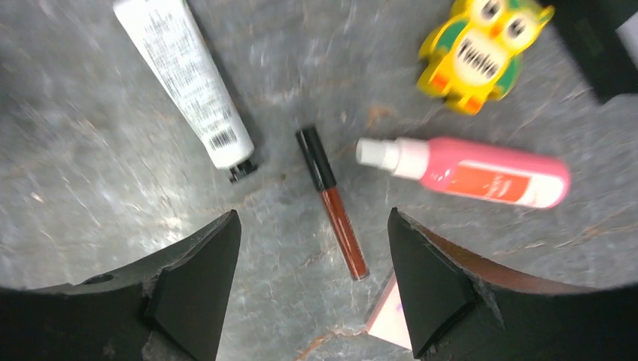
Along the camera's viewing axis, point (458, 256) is 3.6 inches out.
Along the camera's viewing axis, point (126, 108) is 7.4 inches out.
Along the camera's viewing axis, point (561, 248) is 9.1 inches out.
